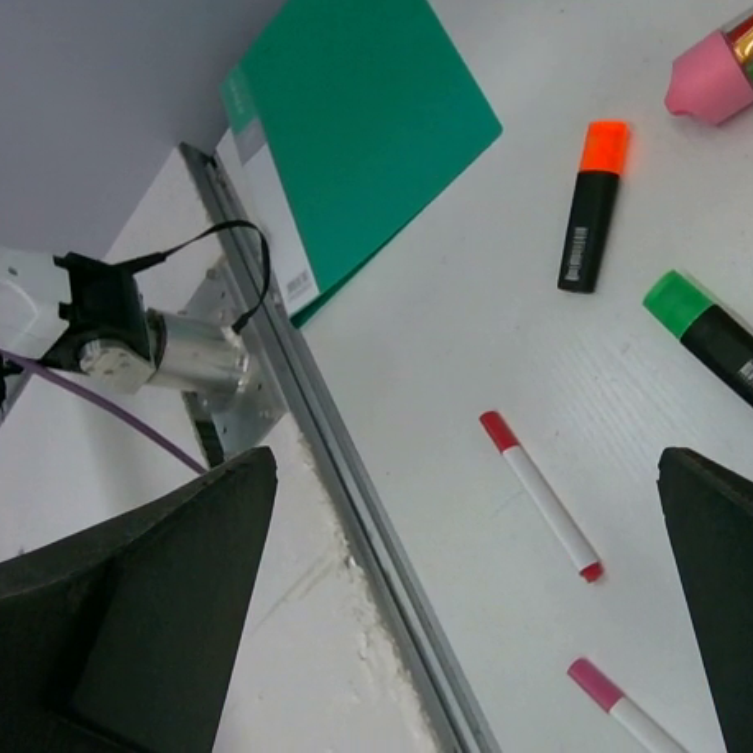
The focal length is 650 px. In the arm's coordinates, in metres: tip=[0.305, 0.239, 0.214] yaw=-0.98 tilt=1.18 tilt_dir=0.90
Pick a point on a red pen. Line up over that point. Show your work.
Red pen: at (543, 494)
Where the gripper would land: (732, 492)
Gap right in the picture ≈ -0.108 m
Gap up in the picture ≈ 0.003 m
Picture right, in the arm's axes = (cos(yaw), sin(yaw)) = (cos(-0.98), sin(-0.98)) = (0.557, -0.830)
Picture up, in the arm's axes = (-sin(yaw), cos(yaw)) = (0.830, 0.557)
Move = gap right × picture right + gap up × picture up = -0.108 × (0.557, -0.830) + 0.003 × (0.830, 0.557) = (-0.058, 0.091) m
Target = tip + move = (0.305, 0.239) + (-0.058, 0.091) = (0.247, 0.330) m
Length of the move = √((-0.058)² + 0.091²) = 0.108 m
Lined up to begin with (within 0.02 m)? 0.108 ≥ 0.02, so no
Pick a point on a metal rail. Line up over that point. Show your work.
Metal rail: at (352, 459)
Where the gripper would land: (732, 492)
Gap right in the picture ≈ -0.278 m
Gap up in the picture ≈ 0.033 m
Picture right, in the arm's axes = (cos(yaw), sin(yaw)) = (cos(-0.98), sin(-0.98)) = (0.557, -0.830)
Picture up, in the arm's axes = (-sin(yaw), cos(yaw)) = (0.830, 0.557)
Move = gap right × picture right + gap up × picture up = -0.278 × (0.557, -0.830) + 0.033 × (0.830, 0.557) = (-0.127, 0.249) m
Target = tip + move = (0.305, 0.239) + (-0.127, 0.249) = (0.178, 0.488) m
Length of the move = √((-0.127)² + 0.249²) = 0.280 m
Lined up to begin with (within 0.02 m)? 0.280 ≥ 0.02, so no
